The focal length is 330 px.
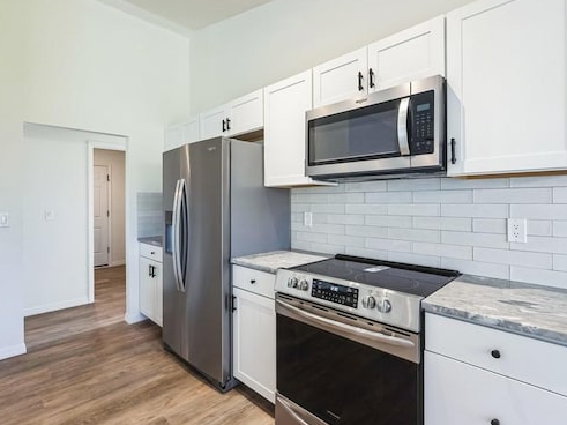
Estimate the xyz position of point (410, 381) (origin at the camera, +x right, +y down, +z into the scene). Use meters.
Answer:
(0.52, 0.70, 1.43)

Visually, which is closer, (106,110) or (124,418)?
(124,418)

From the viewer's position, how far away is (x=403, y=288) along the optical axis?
1.58 m

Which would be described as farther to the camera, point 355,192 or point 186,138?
point 186,138

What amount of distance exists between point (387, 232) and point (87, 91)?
3134mm

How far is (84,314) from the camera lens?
3.71m

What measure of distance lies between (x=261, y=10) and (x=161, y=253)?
8.37 ft

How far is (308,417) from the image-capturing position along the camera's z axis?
5.85 feet

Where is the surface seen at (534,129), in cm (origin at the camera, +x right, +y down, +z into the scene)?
(103, -35, 142)

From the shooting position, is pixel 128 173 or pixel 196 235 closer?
pixel 196 235

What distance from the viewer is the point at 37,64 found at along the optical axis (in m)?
2.79

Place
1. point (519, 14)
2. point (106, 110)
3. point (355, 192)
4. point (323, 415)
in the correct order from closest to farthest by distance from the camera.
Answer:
point (519, 14)
point (323, 415)
point (355, 192)
point (106, 110)

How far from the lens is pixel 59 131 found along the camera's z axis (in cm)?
341

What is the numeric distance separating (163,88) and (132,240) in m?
1.82

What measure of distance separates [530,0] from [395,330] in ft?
4.89

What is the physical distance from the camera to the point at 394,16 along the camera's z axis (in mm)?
2251

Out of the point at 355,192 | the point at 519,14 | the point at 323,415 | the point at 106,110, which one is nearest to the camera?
the point at 519,14

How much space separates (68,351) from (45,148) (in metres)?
2.44

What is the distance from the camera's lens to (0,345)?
8.61ft

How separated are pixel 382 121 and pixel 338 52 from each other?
1.11m

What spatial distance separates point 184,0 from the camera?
3059mm

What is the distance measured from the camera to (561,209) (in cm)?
159

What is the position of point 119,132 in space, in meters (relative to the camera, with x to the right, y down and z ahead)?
(-1.78, -0.87, 3.38)
